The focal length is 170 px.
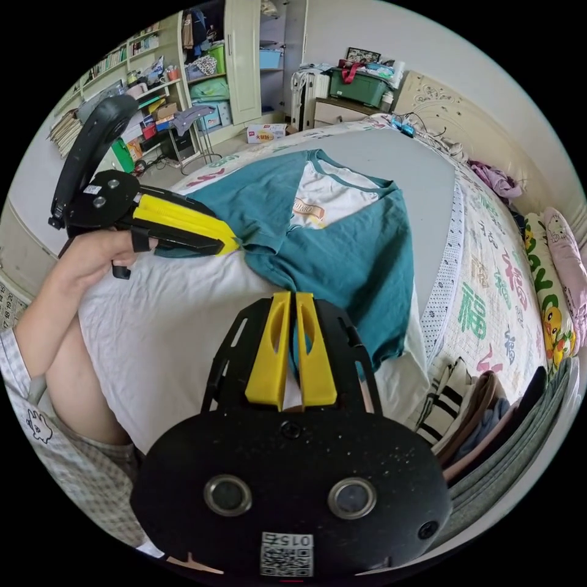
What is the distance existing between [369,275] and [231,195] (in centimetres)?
32.0

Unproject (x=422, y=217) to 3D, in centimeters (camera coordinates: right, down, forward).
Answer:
(33.6, -20.9, 35.2)

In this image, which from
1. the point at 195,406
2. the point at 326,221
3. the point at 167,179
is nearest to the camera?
the point at 195,406

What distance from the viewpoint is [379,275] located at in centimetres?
25.0

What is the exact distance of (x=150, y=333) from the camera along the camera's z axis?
0.217m

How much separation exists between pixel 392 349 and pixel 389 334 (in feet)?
0.072

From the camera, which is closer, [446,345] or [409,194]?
[446,345]

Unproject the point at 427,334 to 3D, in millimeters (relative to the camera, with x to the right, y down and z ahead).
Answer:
(229, 66, 242)

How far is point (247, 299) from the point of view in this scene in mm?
246

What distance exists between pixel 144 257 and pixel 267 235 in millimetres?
264

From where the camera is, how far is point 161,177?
1.353 meters

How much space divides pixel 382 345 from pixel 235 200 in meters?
0.371

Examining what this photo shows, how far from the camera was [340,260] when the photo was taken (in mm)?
260

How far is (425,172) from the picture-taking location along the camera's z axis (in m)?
0.495

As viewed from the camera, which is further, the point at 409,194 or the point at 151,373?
the point at 409,194

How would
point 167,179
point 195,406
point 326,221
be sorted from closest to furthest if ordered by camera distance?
1. point 195,406
2. point 326,221
3. point 167,179

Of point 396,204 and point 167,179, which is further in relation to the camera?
point 167,179

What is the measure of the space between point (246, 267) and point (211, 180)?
30.7 cm

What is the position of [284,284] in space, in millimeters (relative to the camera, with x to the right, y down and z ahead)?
(-15, -17, 247)

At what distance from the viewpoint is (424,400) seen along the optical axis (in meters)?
0.210

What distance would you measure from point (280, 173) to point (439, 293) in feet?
1.470

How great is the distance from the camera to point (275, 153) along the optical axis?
440 mm

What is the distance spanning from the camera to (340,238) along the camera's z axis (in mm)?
286
